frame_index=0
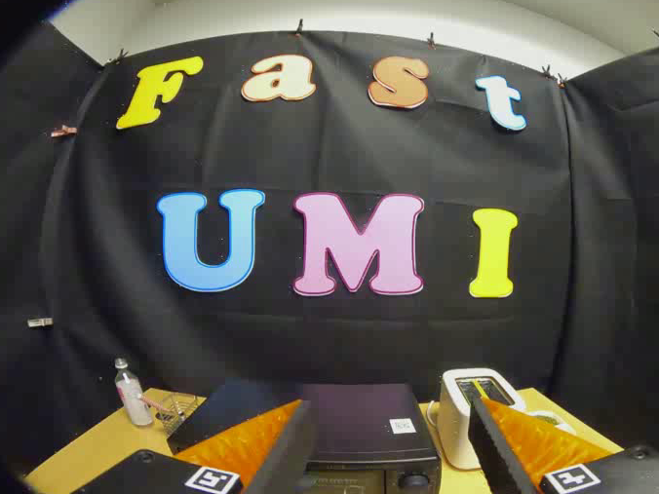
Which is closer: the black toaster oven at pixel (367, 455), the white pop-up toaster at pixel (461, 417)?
the black toaster oven

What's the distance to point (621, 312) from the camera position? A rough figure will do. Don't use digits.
sixty-seven centimetres

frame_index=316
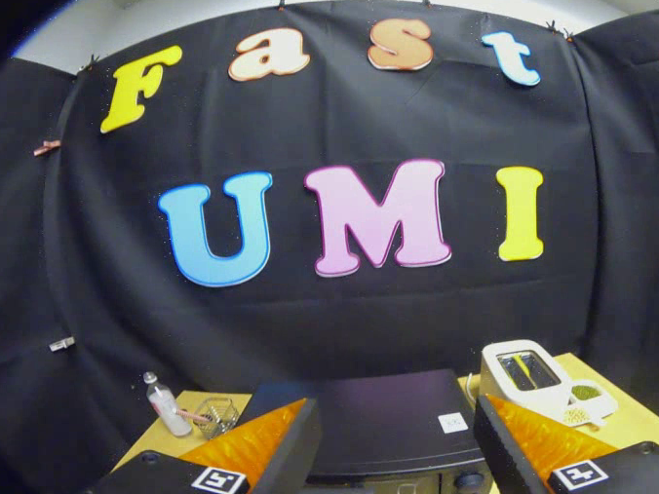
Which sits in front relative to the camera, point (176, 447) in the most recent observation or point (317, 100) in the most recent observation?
point (176, 447) in the most recent observation

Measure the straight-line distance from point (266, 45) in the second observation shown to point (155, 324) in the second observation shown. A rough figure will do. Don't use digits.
one hundred six centimetres

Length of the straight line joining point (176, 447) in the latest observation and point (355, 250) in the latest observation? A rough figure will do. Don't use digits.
seventy-two centimetres

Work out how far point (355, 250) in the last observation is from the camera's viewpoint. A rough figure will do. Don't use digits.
eighty-six centimetres

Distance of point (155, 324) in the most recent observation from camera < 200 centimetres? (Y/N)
Y

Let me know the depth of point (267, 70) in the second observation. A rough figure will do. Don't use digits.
eighty-four centimetres

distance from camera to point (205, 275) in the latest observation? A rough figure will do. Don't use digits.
eighty-seven centimetres

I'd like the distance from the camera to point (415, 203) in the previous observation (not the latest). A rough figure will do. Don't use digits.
eighty-nine centimetres

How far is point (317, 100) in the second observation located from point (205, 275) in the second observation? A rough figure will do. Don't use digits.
sixty-five centimetres

